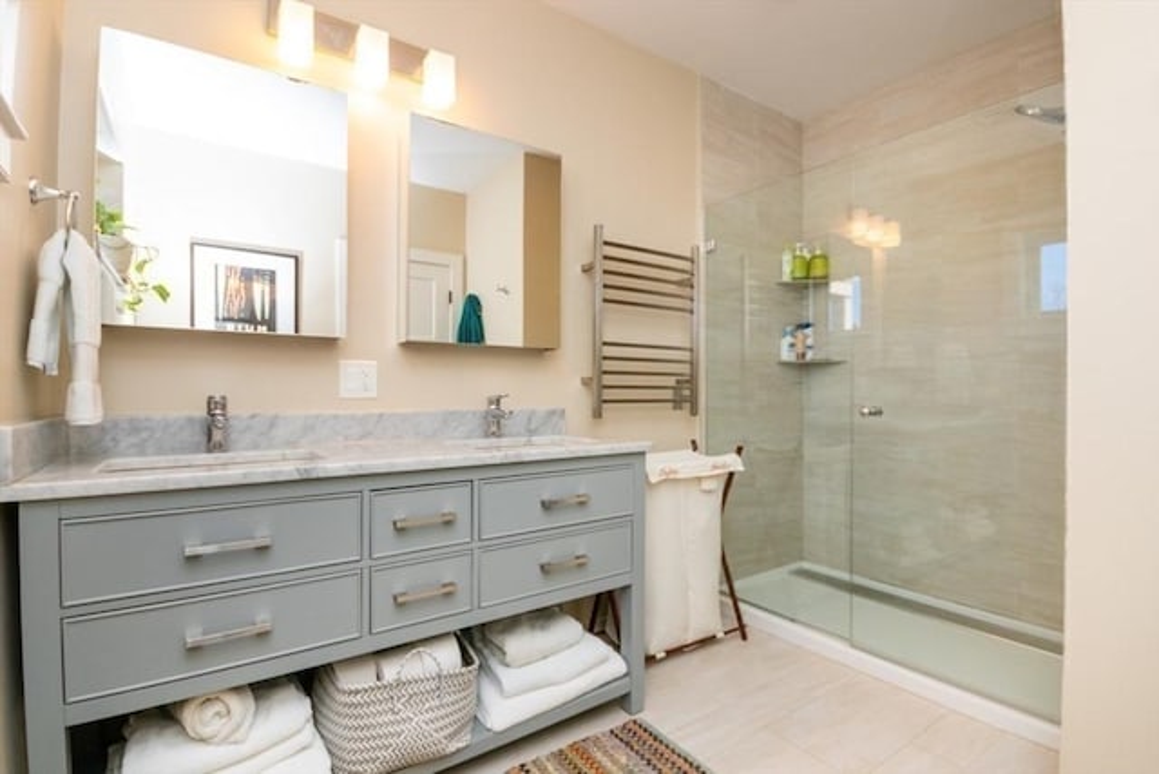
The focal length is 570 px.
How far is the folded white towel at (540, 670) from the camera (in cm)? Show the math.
Edges: (482, 670), (614, 651)
Physical span ≈ 38.2 cm
Span in pixels = sqrt((614 - 482)^2 + (670 - 651)^2) = 133 px
Distance from the camera = focal length * physical span / span in pixels = 570 * 38.2 / 133 = 163.7 cm
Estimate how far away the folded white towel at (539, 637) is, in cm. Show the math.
Edges: (488, 649), (581, 623)
Physical span ≈ 28.2 cm
Span in pixels = sqrt((581 - 488)^2 + (649 - 623)^2) = 97 px
Distance from the camera = focal length * physical span / span in pixels = 570 * 28.2 / 97 = 165.7 cm
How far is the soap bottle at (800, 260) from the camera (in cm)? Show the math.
Edges: (801, 244), (799, 280)
Physical span ≈ 18.7 cm
Span in pixels = sqrt((801 - 799)^2 + (280 - 244)^2) = 36 px
Distance from the camera = focal length * physical span / span in pixels = 570 * 18.7 / 36 = 296.1 cm
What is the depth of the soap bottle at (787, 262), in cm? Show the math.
Edges: (787, 247), (786, 282)
Physical span ≈ 17.7 cm
Span in pixels = sqrt((787 - 786)^2 + (282 - 247)^2) = 35 px
Distance from the camera = focal length * physical span / span in pixels = 570 * 17.7 / 35 = 288.3 cm
